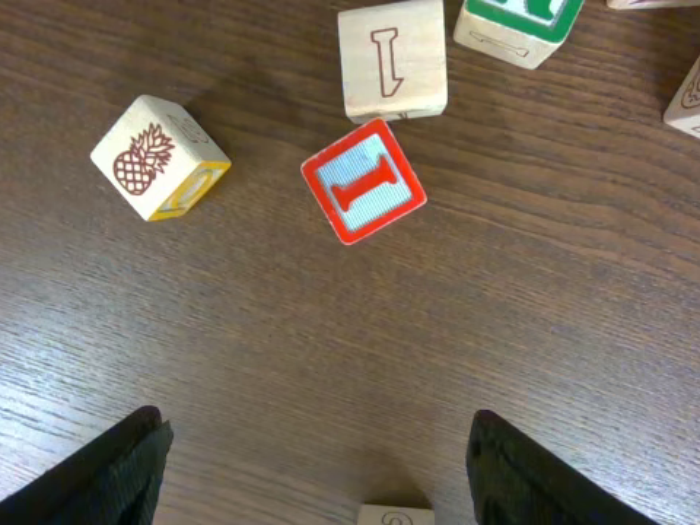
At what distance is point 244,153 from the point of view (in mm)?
180

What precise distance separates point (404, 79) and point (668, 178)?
98 mm

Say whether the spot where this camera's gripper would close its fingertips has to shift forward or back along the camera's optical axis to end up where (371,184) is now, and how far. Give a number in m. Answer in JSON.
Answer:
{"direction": "forward", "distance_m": 0.051}

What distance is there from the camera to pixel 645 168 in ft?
0.546

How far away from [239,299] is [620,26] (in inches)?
6.48

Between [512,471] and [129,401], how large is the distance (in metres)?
0.182

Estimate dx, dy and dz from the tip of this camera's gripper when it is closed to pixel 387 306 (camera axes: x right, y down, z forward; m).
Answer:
(0.022, -0.017, 0.090)

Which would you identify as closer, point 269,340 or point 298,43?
point 298,43

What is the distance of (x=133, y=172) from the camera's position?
0.507 feet

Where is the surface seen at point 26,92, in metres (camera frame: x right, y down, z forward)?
(-0.135, -0.071, 0.186)

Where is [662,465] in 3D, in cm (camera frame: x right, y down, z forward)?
(11.5, 7.5, 18.3)

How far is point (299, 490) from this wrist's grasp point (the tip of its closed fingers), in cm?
12.6

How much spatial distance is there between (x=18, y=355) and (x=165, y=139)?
0.138m

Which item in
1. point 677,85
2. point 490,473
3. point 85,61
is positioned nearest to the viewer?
point 490,473

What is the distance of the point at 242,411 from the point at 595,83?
0.595 feet

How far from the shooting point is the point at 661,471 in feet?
0.601

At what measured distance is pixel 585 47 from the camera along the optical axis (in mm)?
162

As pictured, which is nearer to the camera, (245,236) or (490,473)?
(490,473)

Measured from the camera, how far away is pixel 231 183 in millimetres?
183

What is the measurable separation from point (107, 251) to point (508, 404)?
174 mm

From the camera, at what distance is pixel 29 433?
21.5 cm

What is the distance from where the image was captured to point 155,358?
200 mm

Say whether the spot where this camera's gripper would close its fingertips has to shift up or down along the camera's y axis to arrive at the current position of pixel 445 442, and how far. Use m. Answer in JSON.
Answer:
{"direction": "down", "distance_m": 0.037}

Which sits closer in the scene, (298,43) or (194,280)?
(298,43)

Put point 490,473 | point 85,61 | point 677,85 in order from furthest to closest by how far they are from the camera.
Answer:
point 85,61, point 677,85, point 490,473

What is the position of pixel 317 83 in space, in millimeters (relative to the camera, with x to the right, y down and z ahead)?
(-12, -66, 173)

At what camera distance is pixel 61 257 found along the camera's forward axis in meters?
0.197
